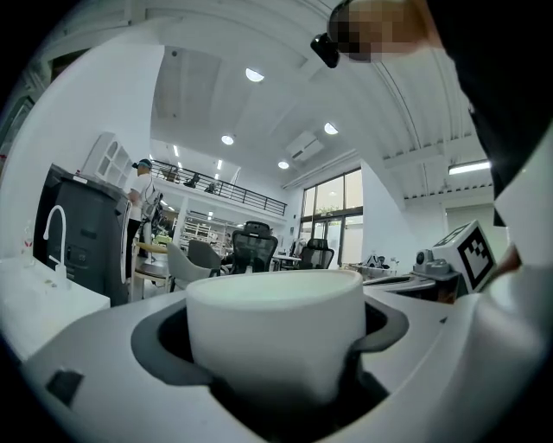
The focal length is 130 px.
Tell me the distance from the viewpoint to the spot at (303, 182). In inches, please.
243.9in
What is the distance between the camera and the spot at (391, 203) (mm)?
2954mm
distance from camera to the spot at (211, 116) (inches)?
162.0in
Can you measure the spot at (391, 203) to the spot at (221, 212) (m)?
6.605m
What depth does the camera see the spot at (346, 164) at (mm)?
4480mm
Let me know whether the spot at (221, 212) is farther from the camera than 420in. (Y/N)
N
